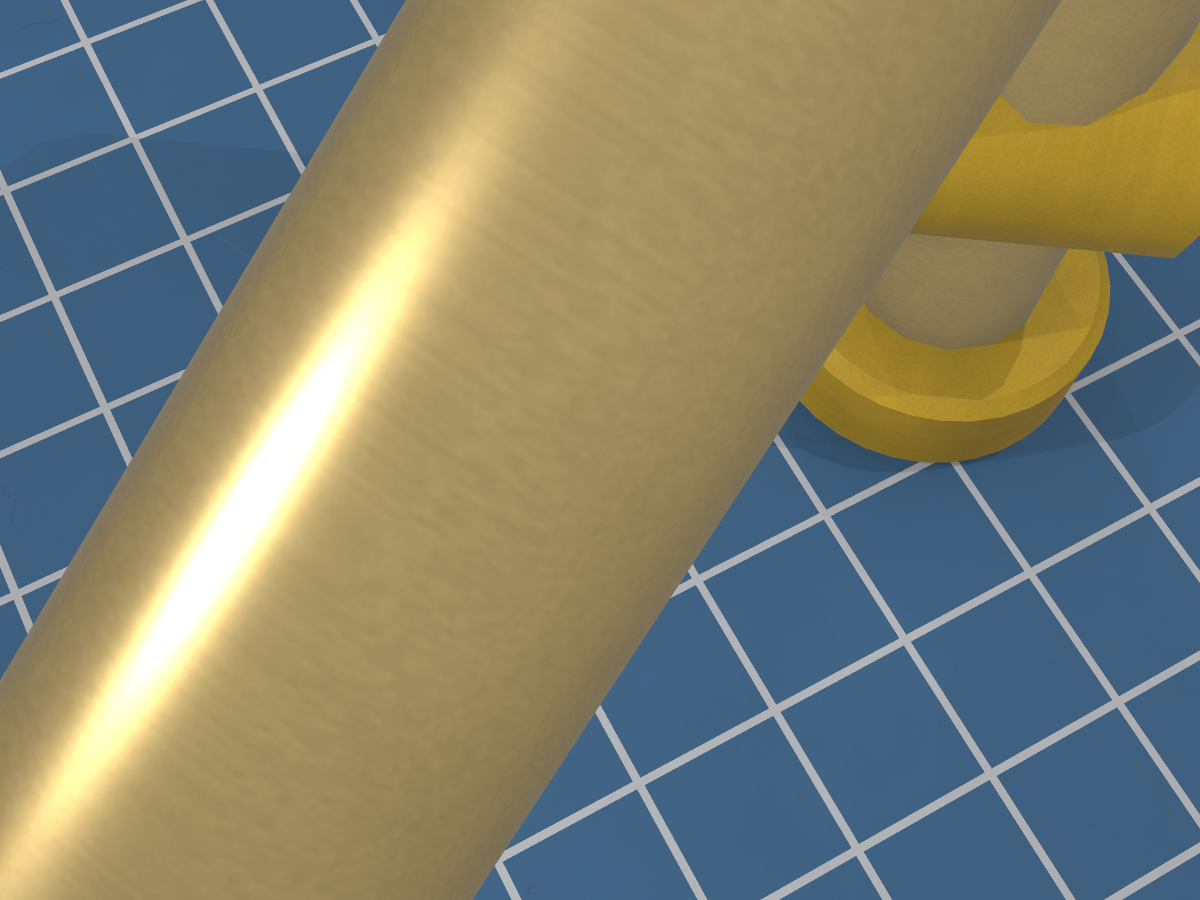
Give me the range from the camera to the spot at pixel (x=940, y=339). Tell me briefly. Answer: The spot at pixel (x=940, y=339) is at a depth of 40.9 centimeters.
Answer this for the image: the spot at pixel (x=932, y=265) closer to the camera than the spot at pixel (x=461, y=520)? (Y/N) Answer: N
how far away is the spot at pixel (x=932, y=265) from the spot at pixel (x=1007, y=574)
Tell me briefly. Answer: distance from the spot at pixel (x=1007, y=574) to the spot at pixel (x=932, y=265) is roughly 9.5 centimeters
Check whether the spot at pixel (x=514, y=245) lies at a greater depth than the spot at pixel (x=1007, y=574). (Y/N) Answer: N
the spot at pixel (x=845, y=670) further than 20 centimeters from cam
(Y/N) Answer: Y
